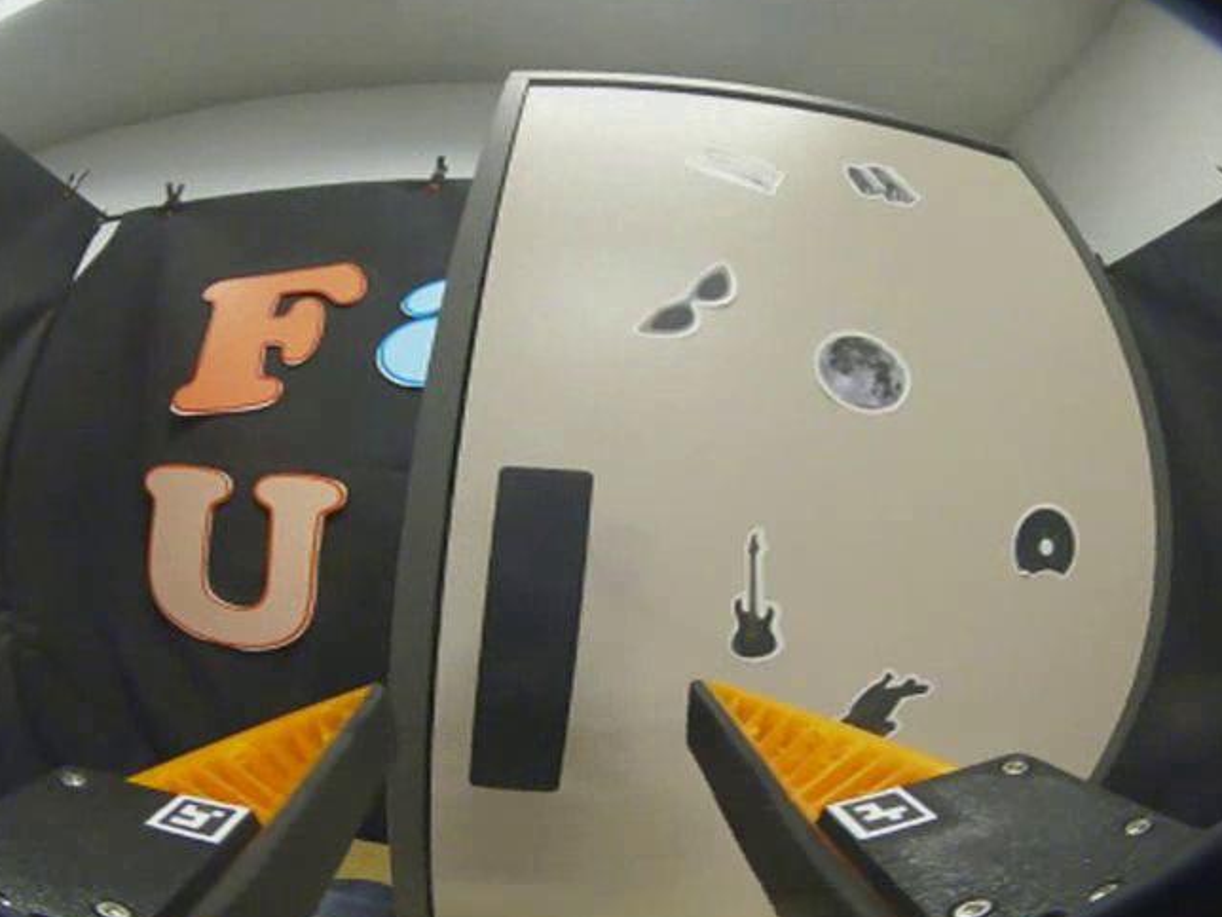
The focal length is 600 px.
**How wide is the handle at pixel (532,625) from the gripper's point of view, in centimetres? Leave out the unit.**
3.8

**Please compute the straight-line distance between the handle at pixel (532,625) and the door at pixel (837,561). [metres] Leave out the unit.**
0.132

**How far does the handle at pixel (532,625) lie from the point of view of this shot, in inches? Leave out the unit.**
9.1

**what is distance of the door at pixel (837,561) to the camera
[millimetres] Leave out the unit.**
230

